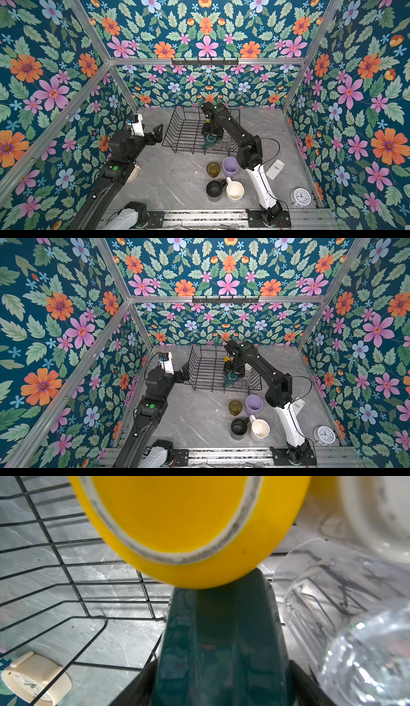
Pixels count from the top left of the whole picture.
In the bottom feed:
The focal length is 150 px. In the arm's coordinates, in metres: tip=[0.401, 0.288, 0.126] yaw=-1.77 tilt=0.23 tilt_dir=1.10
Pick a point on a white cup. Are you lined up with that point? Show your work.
White cup: at (380, 498)
Going straight down, the gripper lands at: (236, 589)
Error right in the image ≈ 0.053 m
Error up in the image ≈ 0.087 m
Image right, in the arm's axes = (cos(yaw), sin(yaw)) = (cos(-1.77), sin(-1.77)) = (-0.198, -0.980)
Image up, in the arm's axes = (-sin(yaw), cos(yaw)) = (0.980, -0.198)
Move = error right × image right + error up × image up = 0.053 × (-0.198, -0.980) + 0.087 × (0.980, -0.198) = (0.075, -0.069) m
New position = tip + move = (0.401, 0.288) + (0.075, -0.069) = (0.476, 0.219) m
Length of the move = √(0.075² + (-0.069)²) = 0.102 m
Lined up (within 0.02 m)? 0.102 ≥ 0.02, so no
